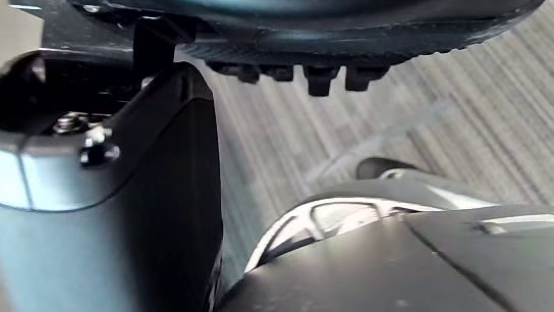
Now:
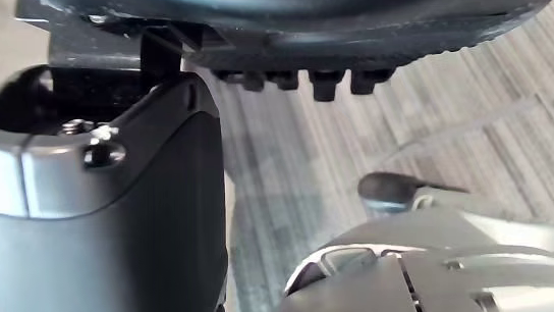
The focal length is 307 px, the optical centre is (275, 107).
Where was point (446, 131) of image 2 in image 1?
[373, 139]
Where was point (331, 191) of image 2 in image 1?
[274, 210]
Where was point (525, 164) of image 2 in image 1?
[448, 163]
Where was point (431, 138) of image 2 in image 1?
[360, 147]
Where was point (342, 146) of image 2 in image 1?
[279, 164]
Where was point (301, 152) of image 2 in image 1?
[242, 175]
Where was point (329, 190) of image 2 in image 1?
[272, 209]
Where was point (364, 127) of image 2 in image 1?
[297, 144]
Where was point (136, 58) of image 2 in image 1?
moved
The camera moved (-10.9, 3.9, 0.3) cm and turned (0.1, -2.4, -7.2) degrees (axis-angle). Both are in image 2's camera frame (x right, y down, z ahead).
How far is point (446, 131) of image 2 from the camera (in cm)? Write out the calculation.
Match in image 1: (373, 139)
Lens distortion: small
With the camera's turn undone = (373, 139) rotated by (-0.1, 2.4, 7.2) degrees = (382, 153)
Shift in x = 382 - 446 = -64 px
Pixels from centre = 382 - 275 = 107 px
Depth = (focal length · move right - pixels from centre · move ahead) / shift = (307 · (-10.9) - 107 · 0.3) / (-64) = (-3346.3 - 32.1) / (-64) = -3378.4 / (-64) = 52.8 cm
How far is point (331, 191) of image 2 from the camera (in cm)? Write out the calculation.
Match in image 1: (274, 210)
Lens distortion: small
With the camera's turn undone = (274, 210) rotated by (-0.1, 2.4, 7.2) degrees = (274, 210)
Shift in x = 274 - 331 = -57 px
Pixels from centre = 274 - 275 = -1 px
Depth = (focal length · move right - pixels from centre · move ahead) / shift = (307 · (-10.9) - (-1) · 0.3) / (-57) = (-3346.3 - (-0.3)) / (-57) = -3346 / (-57) = 58.7 cm
